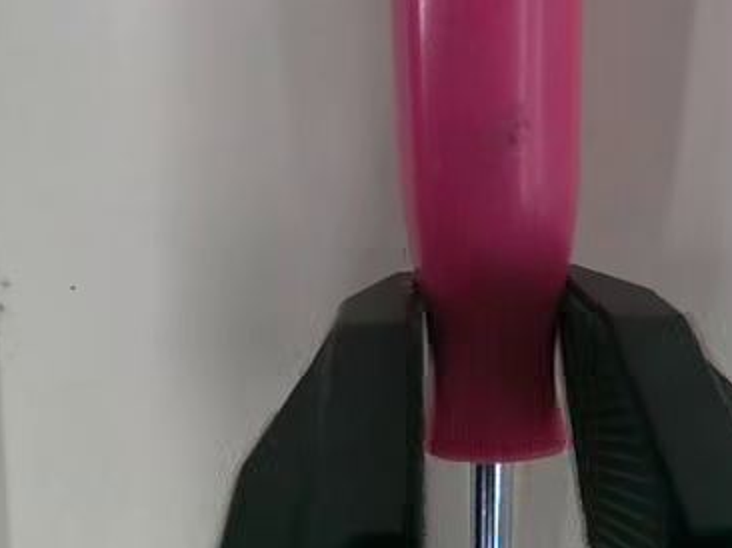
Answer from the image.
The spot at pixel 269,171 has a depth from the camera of 10.8 cm.
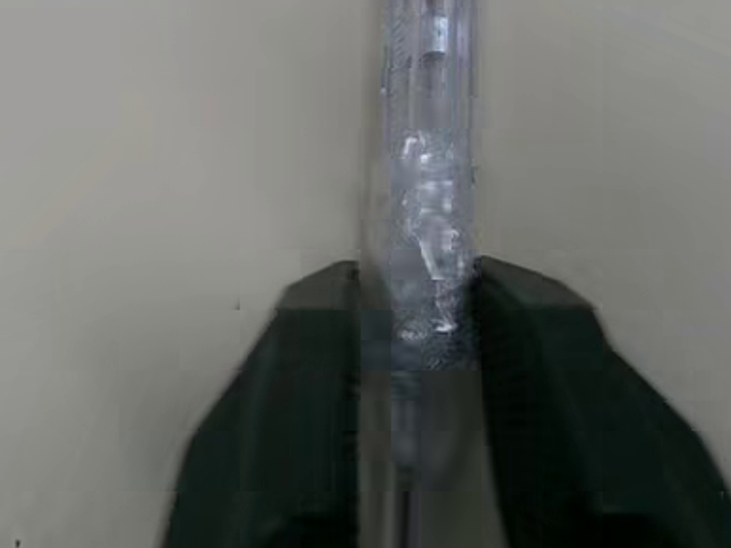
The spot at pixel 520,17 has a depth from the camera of 11.7 cm.
